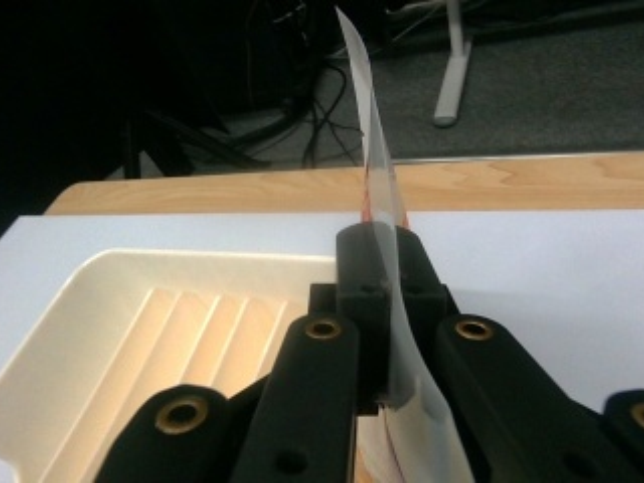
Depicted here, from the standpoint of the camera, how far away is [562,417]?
53 millimetres

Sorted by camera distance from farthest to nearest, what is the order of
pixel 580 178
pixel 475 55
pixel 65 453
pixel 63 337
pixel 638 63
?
1. pixel 475 55
2. pixel 638 63
3. pixel 580 178
4. pixel 63 337
5. pixel 65 453

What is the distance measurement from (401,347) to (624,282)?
0.816 feet

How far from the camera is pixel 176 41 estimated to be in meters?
1.355

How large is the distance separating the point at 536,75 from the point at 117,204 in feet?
4.572

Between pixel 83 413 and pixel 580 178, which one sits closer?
pixel 83 413

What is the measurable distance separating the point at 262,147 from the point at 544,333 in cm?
151.0

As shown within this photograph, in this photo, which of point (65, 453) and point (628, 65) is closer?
point (65, 453)

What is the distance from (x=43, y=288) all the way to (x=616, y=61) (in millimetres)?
1622

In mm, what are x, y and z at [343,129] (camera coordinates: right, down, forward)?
(77, -401, 1572)

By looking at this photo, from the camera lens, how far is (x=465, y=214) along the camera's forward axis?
1.089ft

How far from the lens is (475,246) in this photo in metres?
0.311

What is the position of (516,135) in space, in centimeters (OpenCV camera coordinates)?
(57.4, -31.2, 127.7)

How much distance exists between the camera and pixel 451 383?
6.7 centimetres

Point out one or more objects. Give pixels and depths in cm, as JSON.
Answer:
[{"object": "tray", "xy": [55, 371], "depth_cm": 26.3}]

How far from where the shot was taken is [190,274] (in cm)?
27.3

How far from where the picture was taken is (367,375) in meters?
0.084

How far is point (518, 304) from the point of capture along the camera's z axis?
0.895 ft
